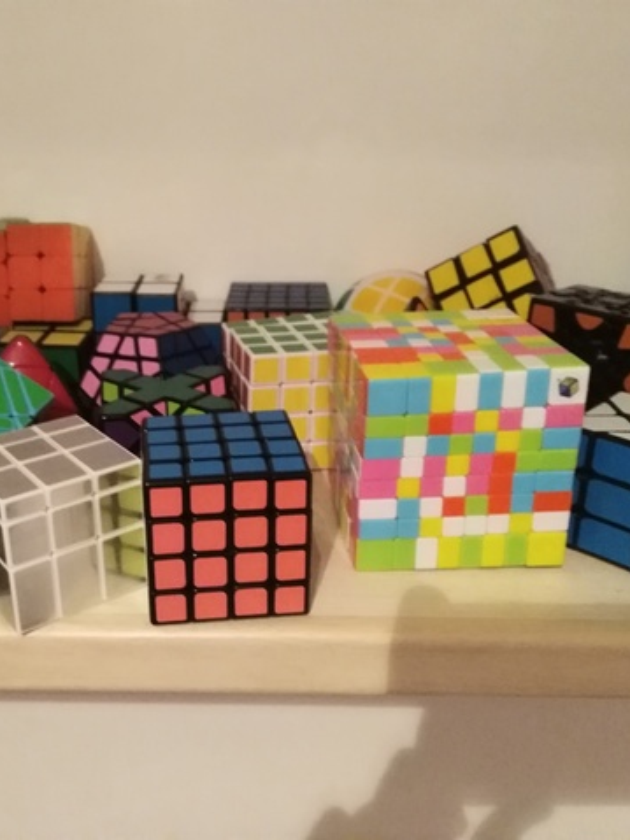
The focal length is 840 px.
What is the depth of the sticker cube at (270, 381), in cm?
47.5
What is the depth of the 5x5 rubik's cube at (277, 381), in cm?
47.5
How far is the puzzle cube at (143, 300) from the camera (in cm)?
53.3
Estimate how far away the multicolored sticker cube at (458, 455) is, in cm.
38.0
